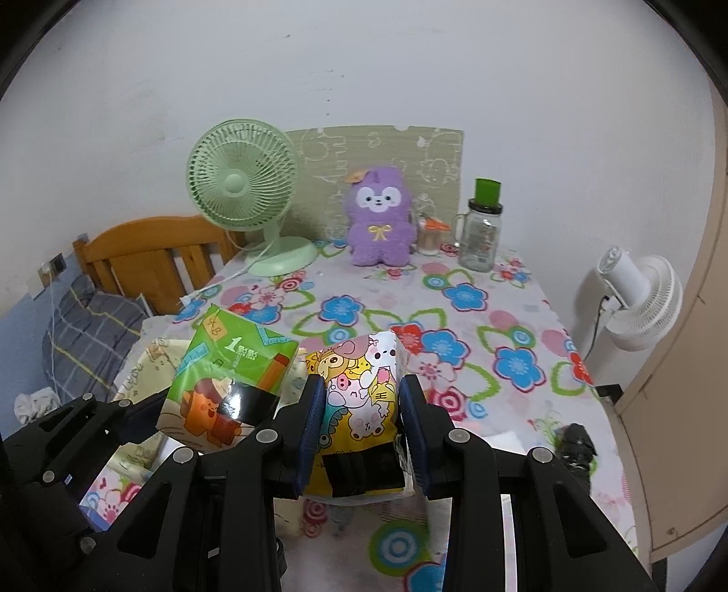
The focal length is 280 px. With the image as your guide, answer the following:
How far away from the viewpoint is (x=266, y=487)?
0.202 feet

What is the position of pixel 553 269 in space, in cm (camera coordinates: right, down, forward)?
(54.4, -12.1, 65.6)

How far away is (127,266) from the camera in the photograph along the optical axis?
2.528 ft

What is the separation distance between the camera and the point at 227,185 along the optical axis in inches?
15.65

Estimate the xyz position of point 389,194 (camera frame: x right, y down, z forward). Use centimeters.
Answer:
(5.7, -24.2, 54.0)

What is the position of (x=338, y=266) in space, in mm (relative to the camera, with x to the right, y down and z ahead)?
(-48, -95, 578)

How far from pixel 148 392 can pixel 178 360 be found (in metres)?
0.058

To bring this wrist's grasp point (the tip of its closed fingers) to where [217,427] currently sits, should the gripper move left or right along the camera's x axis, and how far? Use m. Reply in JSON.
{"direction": "left", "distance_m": 0.066}

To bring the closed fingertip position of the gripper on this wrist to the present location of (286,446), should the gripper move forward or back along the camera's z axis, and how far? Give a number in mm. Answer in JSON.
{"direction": "back", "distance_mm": 54}

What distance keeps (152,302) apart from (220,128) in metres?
0.800

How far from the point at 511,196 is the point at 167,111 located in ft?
3.092

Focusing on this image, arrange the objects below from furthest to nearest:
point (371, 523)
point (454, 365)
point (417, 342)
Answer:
point (417, 342), point (454, 365), point (371, 523)

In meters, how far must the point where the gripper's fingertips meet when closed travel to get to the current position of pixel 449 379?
0.235

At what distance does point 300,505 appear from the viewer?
0.215 metres

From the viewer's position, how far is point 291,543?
0.182 meters

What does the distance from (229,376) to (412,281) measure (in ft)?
1.451

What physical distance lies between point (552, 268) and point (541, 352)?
1.457 feet

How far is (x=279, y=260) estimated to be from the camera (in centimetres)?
57.1

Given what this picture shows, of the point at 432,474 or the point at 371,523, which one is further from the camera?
the point at 371,523

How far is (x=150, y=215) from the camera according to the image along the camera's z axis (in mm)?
678

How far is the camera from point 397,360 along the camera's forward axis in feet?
0.405

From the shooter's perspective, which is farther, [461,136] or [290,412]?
[461,136]

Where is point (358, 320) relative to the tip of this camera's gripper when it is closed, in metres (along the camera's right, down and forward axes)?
(-0.006, -0.023, 0.303)

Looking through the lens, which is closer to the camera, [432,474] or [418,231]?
[432,474]

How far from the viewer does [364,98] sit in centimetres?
48.1

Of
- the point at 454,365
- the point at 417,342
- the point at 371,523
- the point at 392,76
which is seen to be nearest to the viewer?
the point at 371,523

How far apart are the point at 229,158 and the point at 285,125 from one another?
0.234 meters
